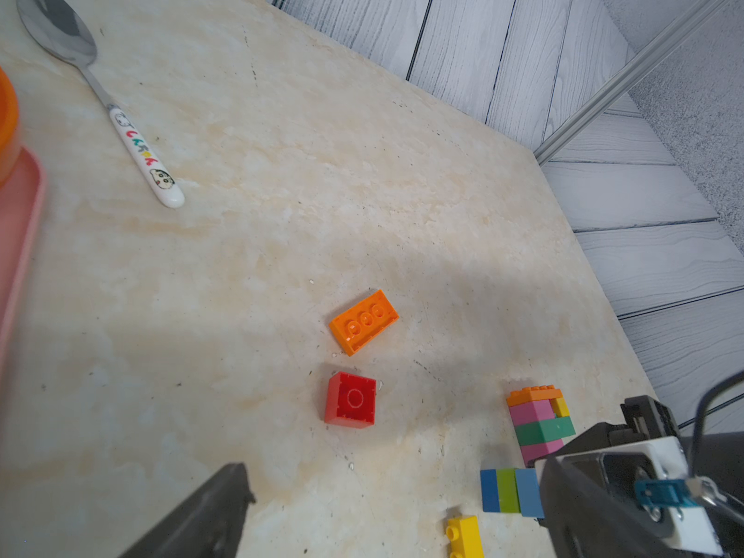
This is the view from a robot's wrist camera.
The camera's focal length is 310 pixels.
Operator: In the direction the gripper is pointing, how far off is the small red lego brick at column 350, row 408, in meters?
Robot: Along the gripper's pointing direction, the small red lego brick at column 350, row 408 lies ahead of the fingertips by 0.103 meters.
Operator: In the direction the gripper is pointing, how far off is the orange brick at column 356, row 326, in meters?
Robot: Along the gripper's pointing direction, the orange brick at column 356, row 326 lies ahead of the fingertips by 0.165 meters.
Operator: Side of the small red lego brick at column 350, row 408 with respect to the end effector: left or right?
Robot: To line up with the small red lego brick at column 350, row 408, the gripper must shift left.
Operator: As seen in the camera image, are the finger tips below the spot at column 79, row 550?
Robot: No.
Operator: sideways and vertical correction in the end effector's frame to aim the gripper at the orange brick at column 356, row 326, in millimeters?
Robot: In the gripper's frame, pointing the fingers straight at the orange brick at column 356, row 326 calls for a shift of 26 millimeters to the left and 55 millimeters down.
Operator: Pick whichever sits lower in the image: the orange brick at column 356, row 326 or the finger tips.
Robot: In the image, the finger tips appear lower than the orange brick at column 356, row 326.
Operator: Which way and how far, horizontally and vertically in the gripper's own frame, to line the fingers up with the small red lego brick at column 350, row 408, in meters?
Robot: In the gripper's frame, pointing the fingers straight at the small red lego brick at column 350, row 408 calls for a shift of 0.026 meters to the left and 0.080 meters down.
